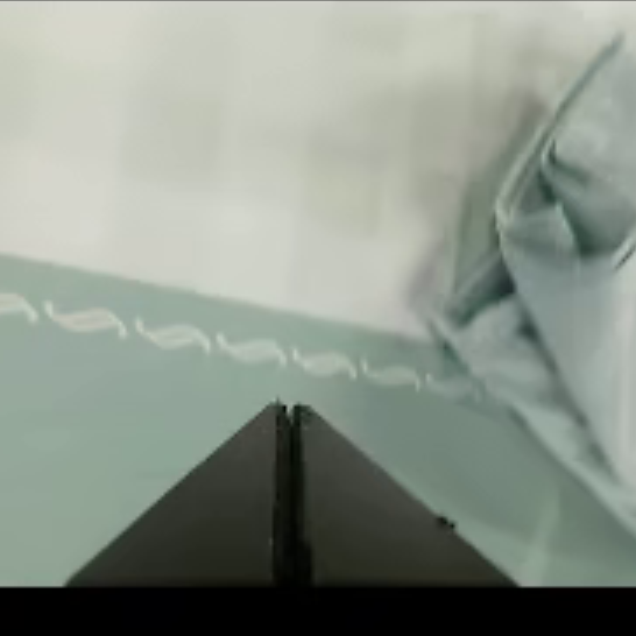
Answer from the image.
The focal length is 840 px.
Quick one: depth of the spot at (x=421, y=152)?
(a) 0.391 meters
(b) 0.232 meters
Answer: (a) 0.391 meters
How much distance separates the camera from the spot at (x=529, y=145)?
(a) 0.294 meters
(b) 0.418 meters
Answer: (b) 0.418 meters
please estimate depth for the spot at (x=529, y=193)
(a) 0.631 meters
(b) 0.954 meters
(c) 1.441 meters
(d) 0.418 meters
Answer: (d) 0.418 meters
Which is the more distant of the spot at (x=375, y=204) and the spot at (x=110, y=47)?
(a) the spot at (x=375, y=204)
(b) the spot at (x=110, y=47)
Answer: (a) the spot at (x=375, y=204)
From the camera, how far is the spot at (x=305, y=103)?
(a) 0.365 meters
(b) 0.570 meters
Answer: (a) 0.365 meters
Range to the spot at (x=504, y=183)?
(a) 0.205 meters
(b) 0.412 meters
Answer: (b) 0.412 meters
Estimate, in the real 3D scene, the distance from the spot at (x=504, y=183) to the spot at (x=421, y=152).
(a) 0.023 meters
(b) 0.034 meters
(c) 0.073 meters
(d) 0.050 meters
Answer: (d) 0.050 meters
